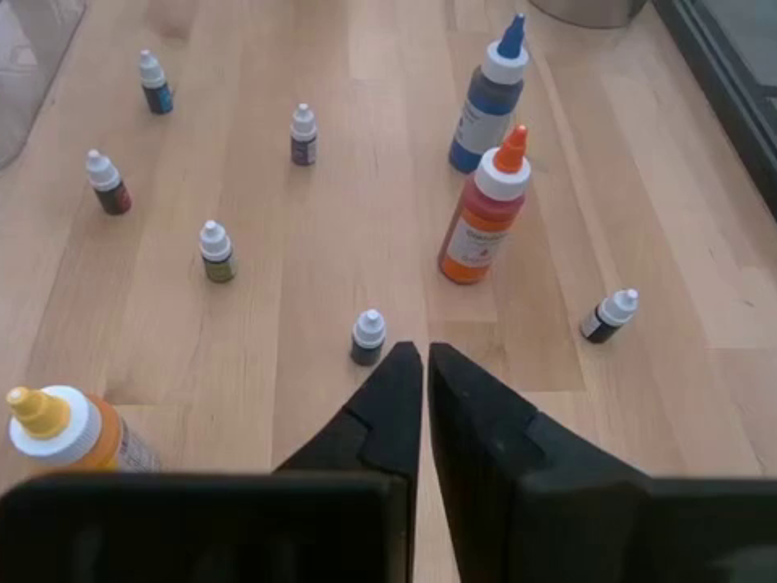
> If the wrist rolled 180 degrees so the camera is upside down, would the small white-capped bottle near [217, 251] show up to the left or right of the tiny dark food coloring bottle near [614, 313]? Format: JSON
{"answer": "right"}
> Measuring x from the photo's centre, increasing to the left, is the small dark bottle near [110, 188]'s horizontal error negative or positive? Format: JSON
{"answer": "positive"}
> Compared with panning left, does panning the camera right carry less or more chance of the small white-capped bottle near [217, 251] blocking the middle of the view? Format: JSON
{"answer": "less"}
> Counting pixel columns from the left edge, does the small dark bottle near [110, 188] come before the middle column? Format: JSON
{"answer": "yes"}
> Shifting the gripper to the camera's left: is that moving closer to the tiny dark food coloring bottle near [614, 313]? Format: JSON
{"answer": "no"}
